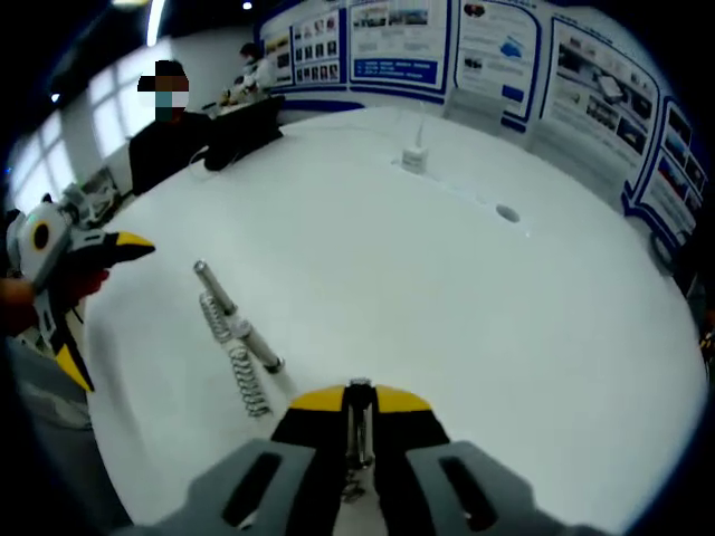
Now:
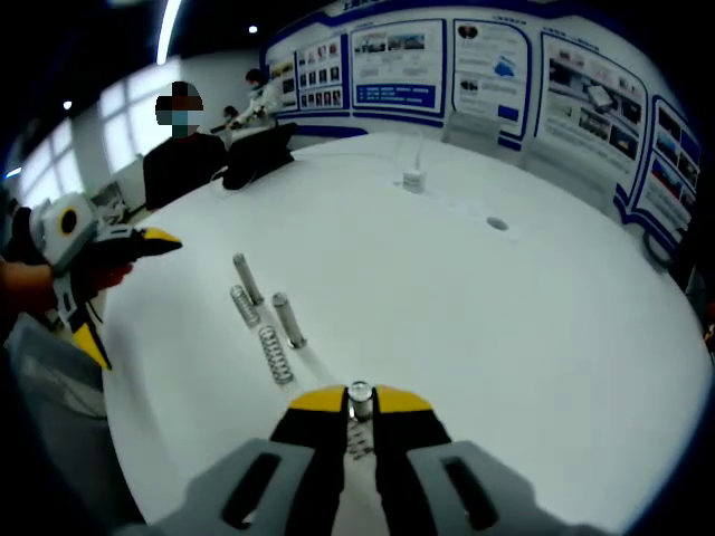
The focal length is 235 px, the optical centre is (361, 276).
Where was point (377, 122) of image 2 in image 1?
[375, 96]
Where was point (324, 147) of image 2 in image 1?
[317, 122]
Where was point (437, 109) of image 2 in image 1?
[438, 86]
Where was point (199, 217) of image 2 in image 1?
[178, 204]
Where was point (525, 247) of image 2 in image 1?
[537, 243]
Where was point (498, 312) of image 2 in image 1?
[508, 326]
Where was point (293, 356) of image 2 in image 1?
[268, 382]
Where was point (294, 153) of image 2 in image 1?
[283, 128]
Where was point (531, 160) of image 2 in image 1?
[536, 143]
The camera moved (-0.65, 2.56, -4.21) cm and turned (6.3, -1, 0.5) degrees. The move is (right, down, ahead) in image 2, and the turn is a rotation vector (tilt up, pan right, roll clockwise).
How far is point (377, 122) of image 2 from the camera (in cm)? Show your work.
In image 1: (375, 96)
Lens distortion: too large to triangulate
Estimated depth ~ 222.6 cm
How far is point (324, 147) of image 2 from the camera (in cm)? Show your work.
In image 1: (317, 122)
Lens distortion: too large to triangulate
Estimated depth ~ 72.8 cm
